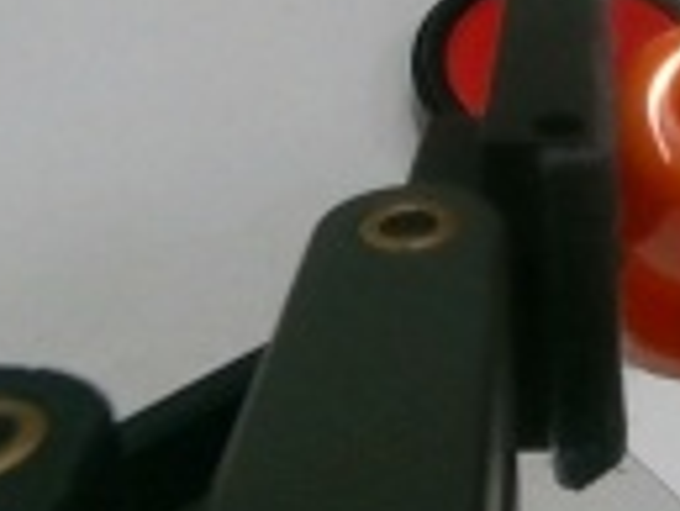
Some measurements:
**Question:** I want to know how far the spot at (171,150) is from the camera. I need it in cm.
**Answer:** Around 24.1 cm.

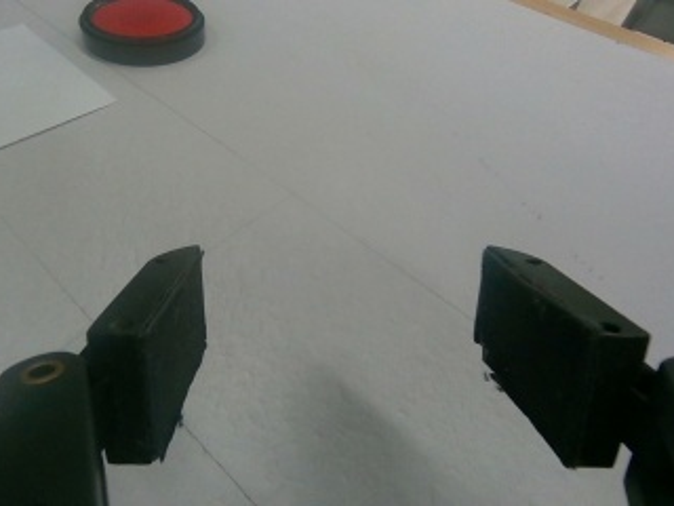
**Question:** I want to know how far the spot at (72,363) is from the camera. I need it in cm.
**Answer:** Around 6.2 cm.

